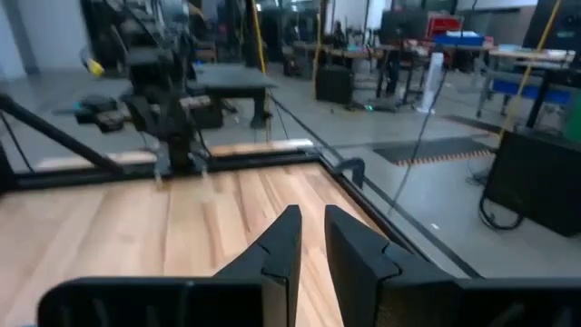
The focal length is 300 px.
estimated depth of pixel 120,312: 0.04 meters
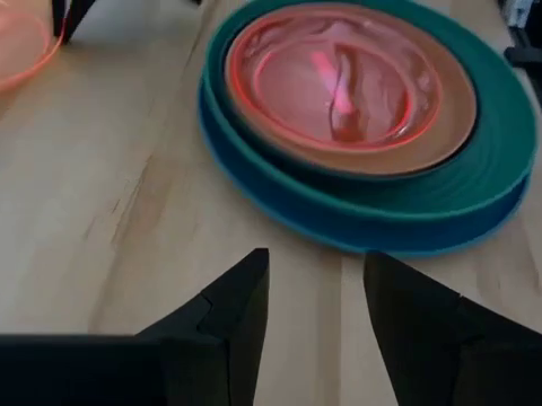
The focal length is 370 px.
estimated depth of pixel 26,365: 0.04 meters
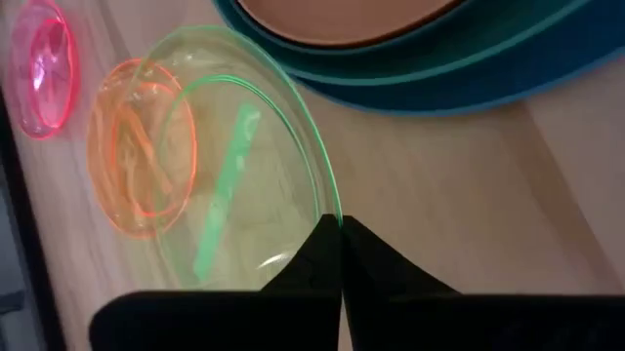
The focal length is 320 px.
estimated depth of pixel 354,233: 0.09 meters
